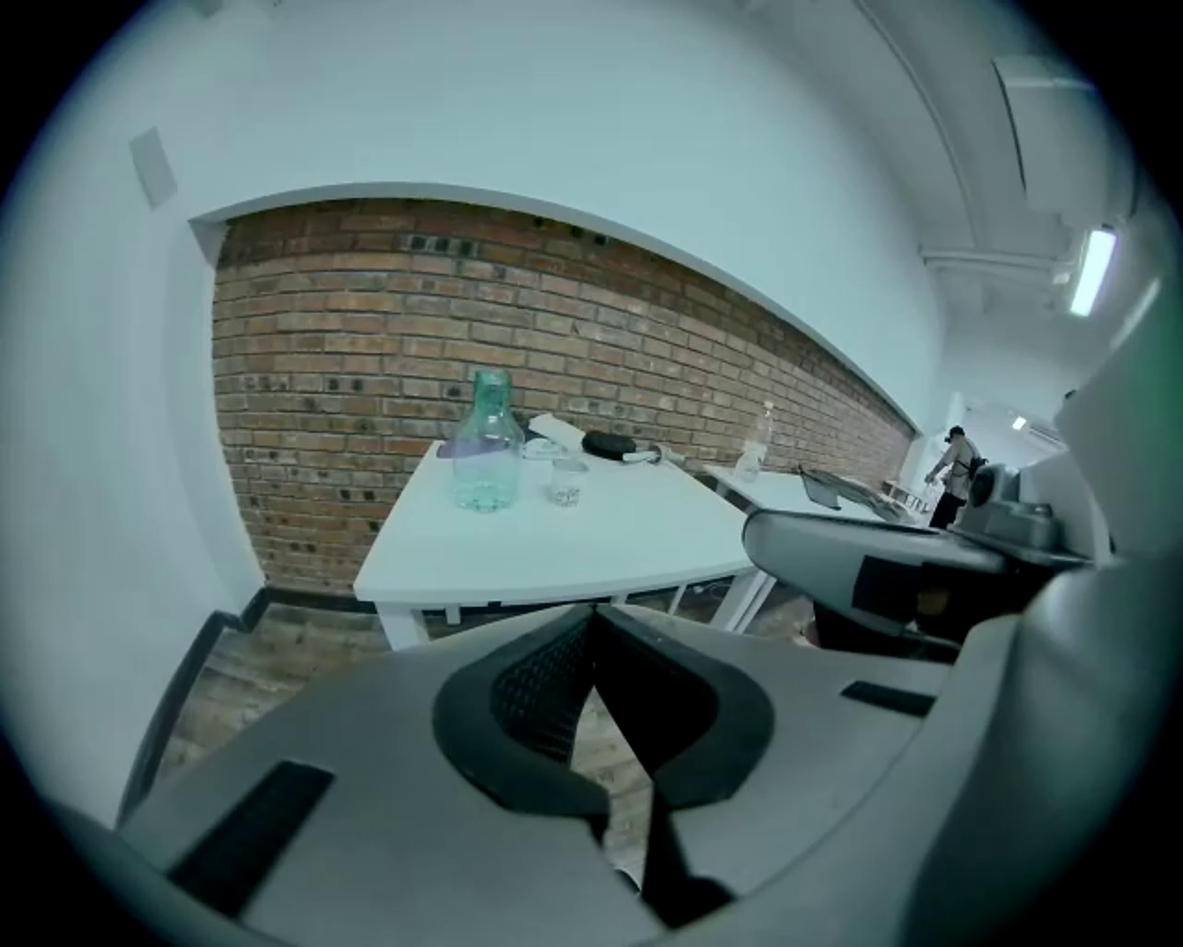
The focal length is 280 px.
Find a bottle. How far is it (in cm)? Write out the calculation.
Position in the image: (487, 444)
Endpoints: (488, 370), (488, 511)
Apparent size = 511 - 370 = 141 px
True size: about 23.8 cm
Distance from the camera = focal length * true size / apparent size = 280 * 23.8 / 141 = 47.3 cm
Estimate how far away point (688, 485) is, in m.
0.797
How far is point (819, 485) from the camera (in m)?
1.173
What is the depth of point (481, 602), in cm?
33.0
